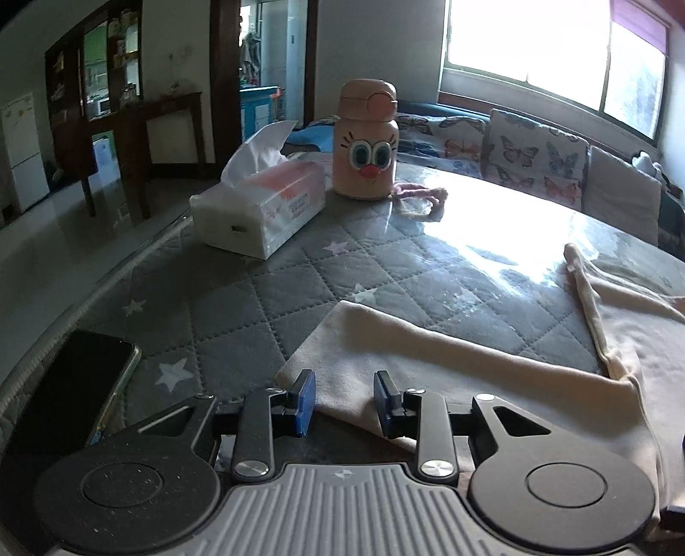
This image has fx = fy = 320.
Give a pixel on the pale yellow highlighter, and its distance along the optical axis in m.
I can't tell, because I don't see any pale yellow highlighter.
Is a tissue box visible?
yes
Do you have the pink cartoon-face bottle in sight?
yes
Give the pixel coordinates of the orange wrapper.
I can't spot any orange wrapper.
